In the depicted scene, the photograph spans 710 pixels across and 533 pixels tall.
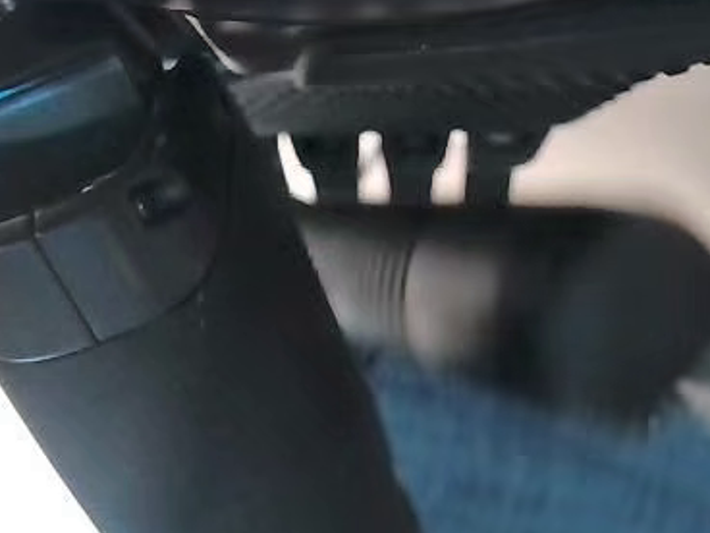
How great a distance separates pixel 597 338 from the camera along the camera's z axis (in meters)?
0.107

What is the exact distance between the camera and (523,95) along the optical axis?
0.242 feet

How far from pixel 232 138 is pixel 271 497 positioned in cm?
4.5

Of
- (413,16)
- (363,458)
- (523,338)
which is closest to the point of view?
(413,16)

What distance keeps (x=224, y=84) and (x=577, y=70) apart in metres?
0.038

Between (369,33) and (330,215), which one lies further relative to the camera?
(330,215)

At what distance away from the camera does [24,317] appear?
5.9cm

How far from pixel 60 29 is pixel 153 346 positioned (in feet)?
0.104

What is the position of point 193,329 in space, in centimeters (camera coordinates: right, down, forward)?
(-1.8, 0.7, 6.4)

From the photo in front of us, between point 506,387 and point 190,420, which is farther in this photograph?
point 506,387

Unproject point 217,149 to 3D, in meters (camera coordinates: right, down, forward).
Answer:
(-0.015, -0.013, 0.064)

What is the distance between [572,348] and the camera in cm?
10.7

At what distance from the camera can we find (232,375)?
0.067 metres

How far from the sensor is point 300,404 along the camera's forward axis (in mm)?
72

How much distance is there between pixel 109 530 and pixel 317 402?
0.102 feet

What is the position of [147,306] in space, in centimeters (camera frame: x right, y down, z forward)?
(-2.2, 0.4, 6.1)

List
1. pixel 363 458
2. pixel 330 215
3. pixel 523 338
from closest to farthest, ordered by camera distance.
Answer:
pixel 363 458 → pixel 523 338 → pixel 330 215

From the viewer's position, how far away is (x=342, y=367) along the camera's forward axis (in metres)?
0.078

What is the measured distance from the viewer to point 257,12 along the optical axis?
55 mm

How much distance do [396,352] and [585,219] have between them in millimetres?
50

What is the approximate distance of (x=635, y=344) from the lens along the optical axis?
10.8cm

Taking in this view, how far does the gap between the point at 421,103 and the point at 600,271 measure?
5.1cm

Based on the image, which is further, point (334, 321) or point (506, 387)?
point (506, 387)
